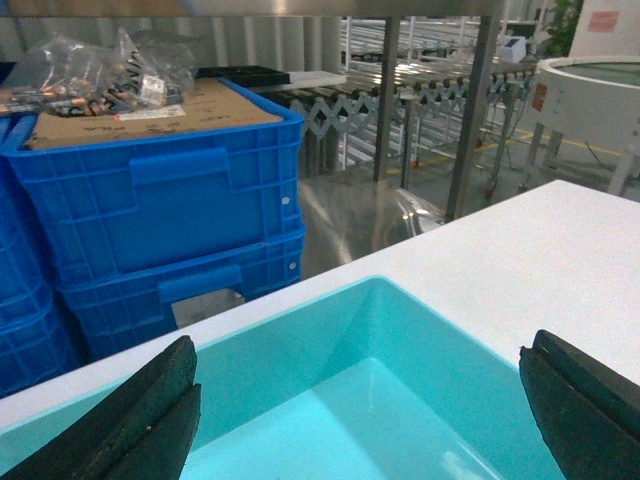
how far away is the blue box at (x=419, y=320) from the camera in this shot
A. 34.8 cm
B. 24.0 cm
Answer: A. 34.8 cm
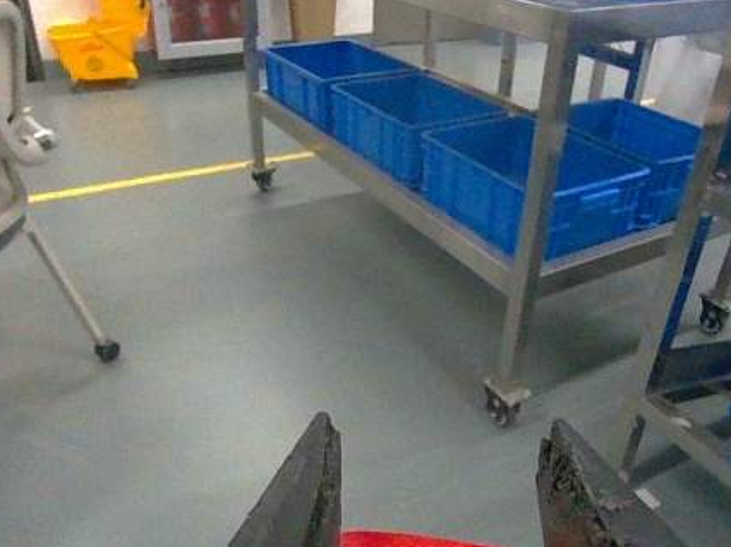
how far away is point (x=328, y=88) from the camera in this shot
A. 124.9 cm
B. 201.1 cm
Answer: B. 201.1 cm
